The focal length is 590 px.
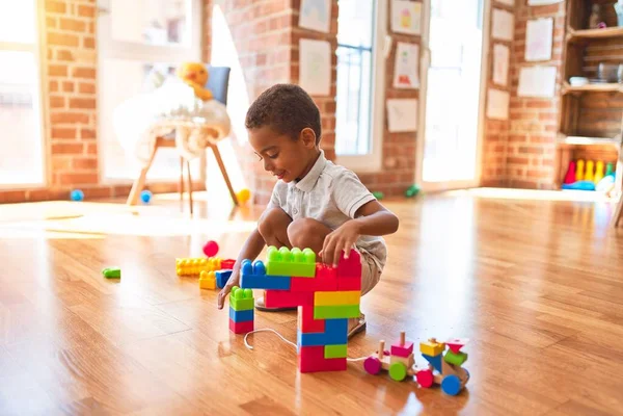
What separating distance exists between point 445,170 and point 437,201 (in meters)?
1.01

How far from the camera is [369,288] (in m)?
1.35

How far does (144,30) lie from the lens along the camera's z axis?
11.5 feet

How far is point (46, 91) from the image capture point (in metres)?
3.16

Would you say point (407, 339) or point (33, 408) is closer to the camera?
point (33, 408)

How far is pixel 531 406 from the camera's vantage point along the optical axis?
0.98 metres

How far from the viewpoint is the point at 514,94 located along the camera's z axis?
4848 mm

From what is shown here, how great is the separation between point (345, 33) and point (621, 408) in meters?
3.11

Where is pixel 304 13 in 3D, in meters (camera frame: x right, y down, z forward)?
(-0.04, -1.04, 3.14)

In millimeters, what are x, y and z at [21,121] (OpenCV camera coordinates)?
(-1587, -474, 3207)

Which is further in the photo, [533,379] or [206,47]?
[206,47]

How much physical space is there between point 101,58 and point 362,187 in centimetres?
260

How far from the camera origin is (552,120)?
4.59 metres

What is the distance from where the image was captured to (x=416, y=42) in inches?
158

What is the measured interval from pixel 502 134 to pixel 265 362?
13.8ft

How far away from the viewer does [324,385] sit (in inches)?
41.1

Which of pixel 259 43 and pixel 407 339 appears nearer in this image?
pixel 407 339

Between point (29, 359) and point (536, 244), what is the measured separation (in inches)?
76.6

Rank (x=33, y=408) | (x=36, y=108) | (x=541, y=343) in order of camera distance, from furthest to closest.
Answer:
(x=36, y=108), (x=541, y=343), (x=33, y=408)

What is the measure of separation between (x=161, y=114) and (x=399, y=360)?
2167mm

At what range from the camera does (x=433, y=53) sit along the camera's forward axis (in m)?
4.33

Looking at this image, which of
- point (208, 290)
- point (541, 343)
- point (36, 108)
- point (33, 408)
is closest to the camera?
point (33, 408)

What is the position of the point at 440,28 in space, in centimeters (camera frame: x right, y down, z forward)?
(95, -132, 432)
